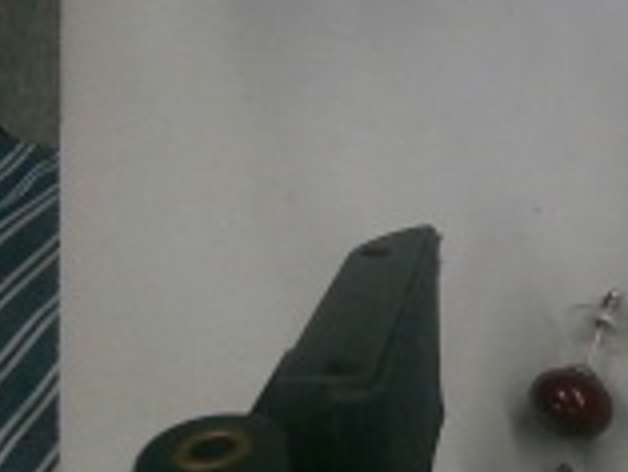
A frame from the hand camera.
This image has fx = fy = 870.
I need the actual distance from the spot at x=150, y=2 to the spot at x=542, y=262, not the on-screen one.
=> Looks like 8.5 cm.
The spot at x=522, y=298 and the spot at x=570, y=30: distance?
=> Somewhere around 4.6 cm.
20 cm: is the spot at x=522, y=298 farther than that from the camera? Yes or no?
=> No.
